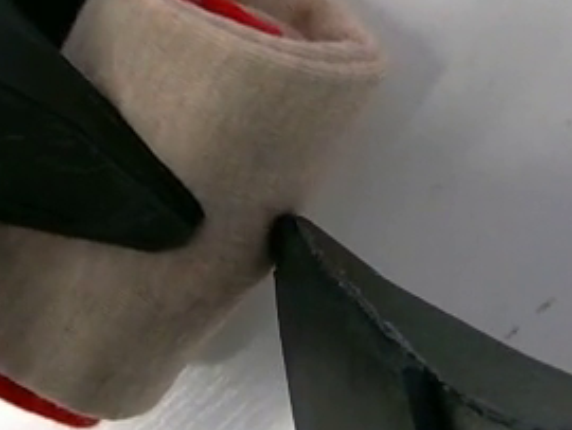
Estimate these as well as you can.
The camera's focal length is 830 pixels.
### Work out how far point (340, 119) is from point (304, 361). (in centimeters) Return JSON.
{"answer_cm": 3.8}

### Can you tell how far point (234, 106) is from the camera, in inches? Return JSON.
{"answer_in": 4.9}

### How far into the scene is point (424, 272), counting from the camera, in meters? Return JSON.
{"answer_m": 0.162}

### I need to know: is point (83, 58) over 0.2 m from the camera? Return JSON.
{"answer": false}

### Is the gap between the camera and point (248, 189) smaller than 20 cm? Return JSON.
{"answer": true}

